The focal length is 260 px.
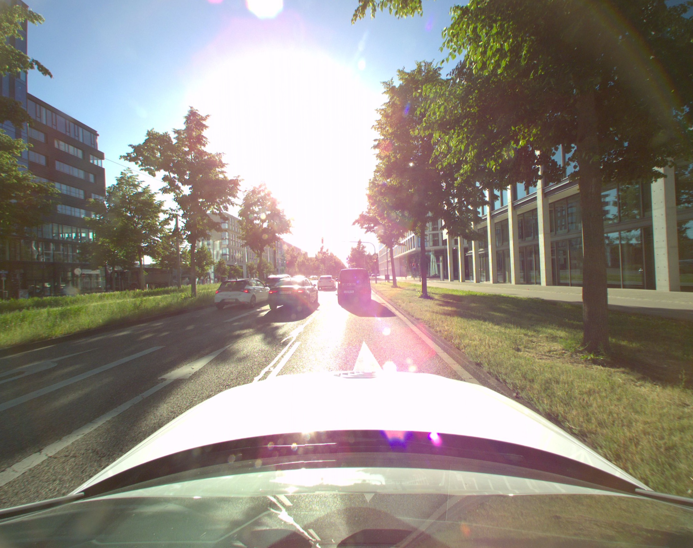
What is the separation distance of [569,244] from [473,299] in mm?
13274

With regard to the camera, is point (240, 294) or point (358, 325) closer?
point (358, 325)

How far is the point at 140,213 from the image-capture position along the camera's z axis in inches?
895

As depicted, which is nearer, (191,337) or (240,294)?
(191,337)

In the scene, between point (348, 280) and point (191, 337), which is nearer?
point (191, 337)

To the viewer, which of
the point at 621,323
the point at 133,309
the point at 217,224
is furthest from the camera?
the point at 217,224

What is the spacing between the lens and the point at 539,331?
5804mm

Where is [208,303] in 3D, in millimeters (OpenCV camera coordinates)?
(-7615, 1595, 13785)

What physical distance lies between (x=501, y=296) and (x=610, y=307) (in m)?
4.62

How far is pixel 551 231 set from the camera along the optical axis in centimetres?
1944

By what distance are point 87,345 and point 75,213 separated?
54588mm

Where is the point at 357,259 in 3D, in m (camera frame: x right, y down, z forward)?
(1.89, -3.95, 77.67)

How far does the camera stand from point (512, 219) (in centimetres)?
2324

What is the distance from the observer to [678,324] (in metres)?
6.25

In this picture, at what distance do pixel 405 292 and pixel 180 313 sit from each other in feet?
41.8

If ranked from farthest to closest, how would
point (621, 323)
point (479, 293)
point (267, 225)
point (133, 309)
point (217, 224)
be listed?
point (267, 225)
point (479, 293)
point (217, 224)
point (133, 309)
point (621, 323)

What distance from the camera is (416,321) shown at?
24.6 feet

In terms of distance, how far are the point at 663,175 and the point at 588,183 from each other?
3.52 m

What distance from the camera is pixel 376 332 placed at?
6.56 metres

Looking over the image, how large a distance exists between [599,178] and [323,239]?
30.7 meters

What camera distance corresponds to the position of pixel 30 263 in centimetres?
3943

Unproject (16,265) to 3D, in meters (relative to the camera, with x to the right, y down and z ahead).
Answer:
(-44.36, -0.89, 34.40)

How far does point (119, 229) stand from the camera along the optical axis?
22.9 m
